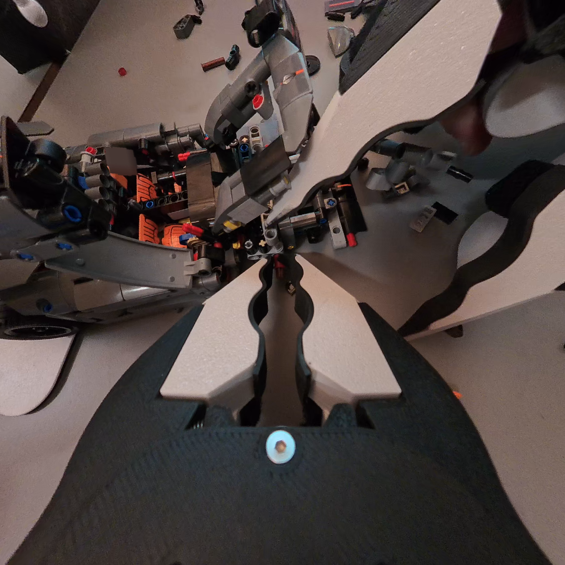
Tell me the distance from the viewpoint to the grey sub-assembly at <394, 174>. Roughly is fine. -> roughly 14 centimeters
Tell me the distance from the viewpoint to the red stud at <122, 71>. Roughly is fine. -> roughly 26 centimeters
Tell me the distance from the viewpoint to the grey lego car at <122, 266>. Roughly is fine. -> roughly 11 centimeters
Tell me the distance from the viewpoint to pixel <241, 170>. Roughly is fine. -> roughly 11 centimeters
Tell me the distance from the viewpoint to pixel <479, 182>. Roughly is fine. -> roughly 16 centimeters
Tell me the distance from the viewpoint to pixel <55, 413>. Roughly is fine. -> roughly 16 centimeters
